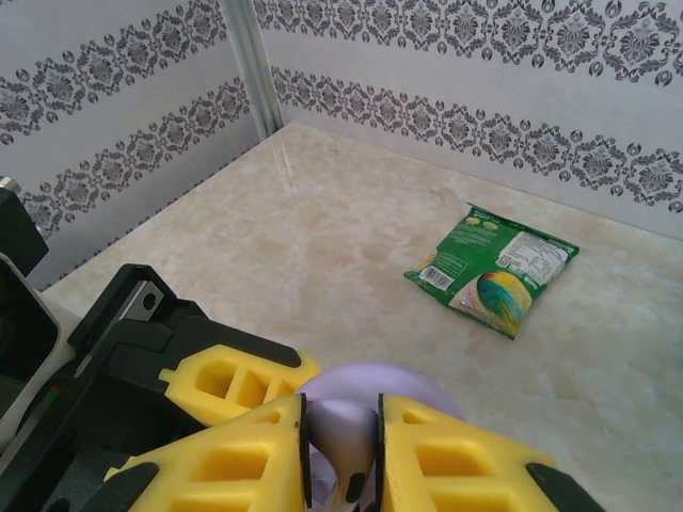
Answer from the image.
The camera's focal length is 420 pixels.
Depth-wise, the marbled counter located at (x=320, y=213) exceeds the glossy green snack packet located at (x=493, y=269) by 154 millimeters.
The spot at pixel (x=265, y=341) appears at a camera distance of 130 millimeters.
Comparing how far the small lilac earbud located at (x=339, y=453) and the spot at pixel (x=415, y=448) are from the camera, the nearer is the spot at pixel (x=415, y=448).
The vector from the spot at pixel (x=499, y=102) to the marbled counter located at (x=320, y=213) has a length of 276 millimeters.
Between the small lilac earbud located at (x=339, y=453) and the glossy green snack packet located at (x=493, y=269), the distance is 401 millimeters.
Comparing the spot at pixel (x=253, y=171) with the spot at pixel (x=623, y=187), the nearer to the camera is the spot at pixel (x=623, y=187).
